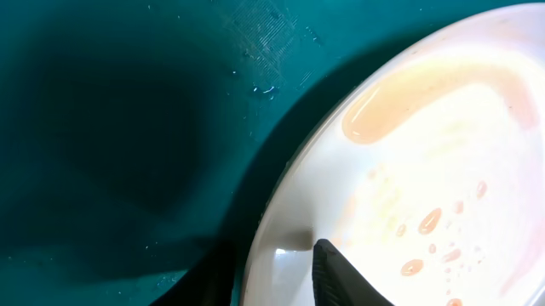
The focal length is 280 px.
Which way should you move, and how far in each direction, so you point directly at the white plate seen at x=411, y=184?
right 5.2 cm and up 1.7 cm

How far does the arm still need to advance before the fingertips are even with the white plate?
around 1.6 cm

